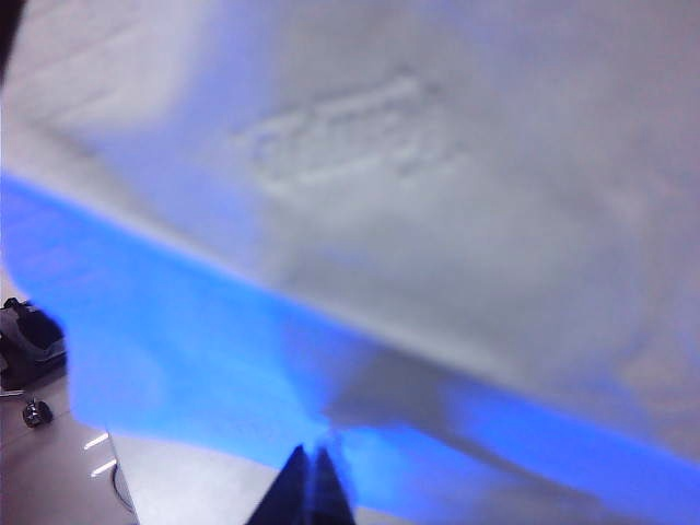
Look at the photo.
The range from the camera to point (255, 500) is twenty-seven centimetres.
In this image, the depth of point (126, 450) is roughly thirty-one centimetres.
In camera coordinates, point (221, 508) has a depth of twenty-seven centimetres.
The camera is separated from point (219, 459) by twenty-nine centimetres.
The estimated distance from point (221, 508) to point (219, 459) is three centimetres.
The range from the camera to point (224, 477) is twenty-nine centimetres.
